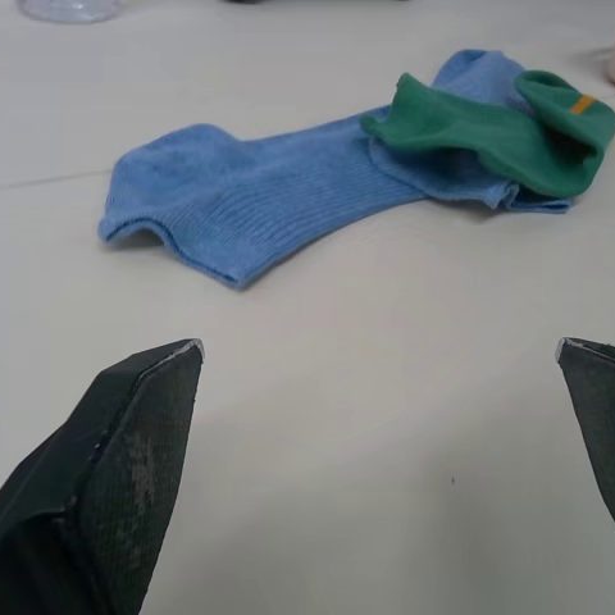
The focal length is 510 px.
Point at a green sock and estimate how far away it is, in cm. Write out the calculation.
Position in the image: (551, 153)
Edge pixels: (397, 88), (604, 152)
Span in pixels = √((604 - 397)² + (152 - 88)²) = 217 px
Real span ≈ 10.6 cm
Depth = focal length × real span / span in pixels = 510 × 10.6 / 217 = 24.9 cm
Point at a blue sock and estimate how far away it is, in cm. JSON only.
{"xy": [229, 204], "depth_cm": 19.6}
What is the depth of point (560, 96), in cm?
30.3
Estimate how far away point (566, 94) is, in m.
0.31
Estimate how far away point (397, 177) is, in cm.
23.4
